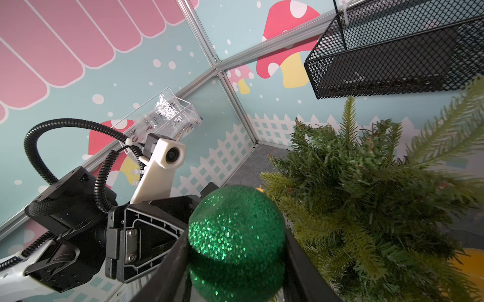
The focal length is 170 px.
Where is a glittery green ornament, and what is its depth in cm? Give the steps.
Position in the image: (236, 224)
Endpoints: (190, 243), (284, 243)
Span in the image = 284 - 190 = 94 px
Physical span ≈ 4.4 cm
Depth = focal length * physical span / span in the image = 170 * 4.4 / 94 = 8.0 cm
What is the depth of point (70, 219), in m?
0.198
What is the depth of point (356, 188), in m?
0.149
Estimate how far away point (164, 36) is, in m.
0.646
